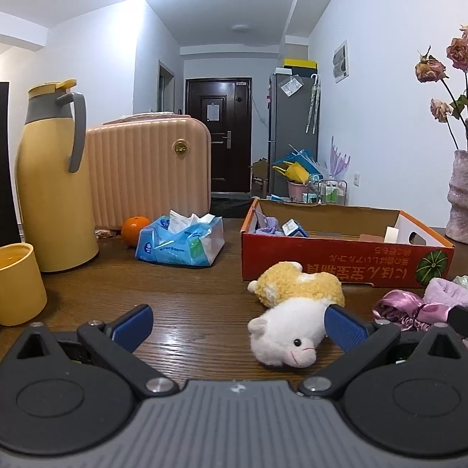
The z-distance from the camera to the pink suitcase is 20 in.
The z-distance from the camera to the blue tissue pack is 16 in.
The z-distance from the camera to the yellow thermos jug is 13 in.
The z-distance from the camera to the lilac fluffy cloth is 10 in.
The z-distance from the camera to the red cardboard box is 13 in.
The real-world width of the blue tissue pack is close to 3 in.
